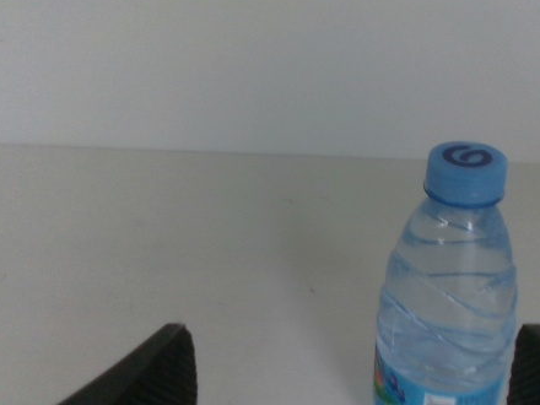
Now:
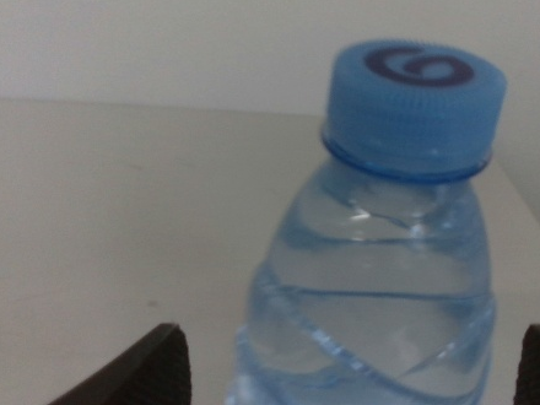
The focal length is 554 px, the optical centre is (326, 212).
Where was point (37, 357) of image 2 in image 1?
[243, 318]
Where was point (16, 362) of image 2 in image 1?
[232, 320]
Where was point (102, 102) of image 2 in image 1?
[258, 148]
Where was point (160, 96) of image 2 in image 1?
[299, 143]
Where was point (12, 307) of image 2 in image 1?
[224, 288]
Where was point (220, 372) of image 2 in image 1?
[356, 332]
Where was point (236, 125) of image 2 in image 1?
[356, 164]
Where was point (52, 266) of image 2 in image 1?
[243, 264]
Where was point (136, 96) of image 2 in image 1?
[283, 143]
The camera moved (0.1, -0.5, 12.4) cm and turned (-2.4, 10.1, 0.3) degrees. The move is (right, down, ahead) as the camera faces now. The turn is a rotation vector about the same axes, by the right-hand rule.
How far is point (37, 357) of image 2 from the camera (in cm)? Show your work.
Match in image 1: (243, 318)
Lens distortion: small
Without the rotation = (243, 318) rotated by (2.4, -10.1, -0.3) degrees = (141, 299)
Shift in x = 141 - 37 = 104 px
Pixels from centre = 141 - 326 = -185 px
Depth = (focal length * move right - pixels from centre * move ahead) / shift = (554 * 0.1 - (-185) * 12.4) / 104 = (55.4 - (-2294)) / 104 = 2349.4 / 104 = 22.6 cm
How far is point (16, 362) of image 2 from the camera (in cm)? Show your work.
Match in image 1: (232, 320)
Lens distortion: small
Without the rotation = (232, 320) rotated by (2.4, -10.1, -0.3) degrees = (129, 301)
Shift in x = 129 - 16 = 113 px
Pixels from centre = 129 - 326 = -197 px
Depth = (focal length * move right - pixels from centre * move ahead) / shift = (554 * 0.1 - (-197) * 12.4) / 113 = (55.4 - (-2442.8)) / 113 = 2498.2 / 113 = 22.1 cm
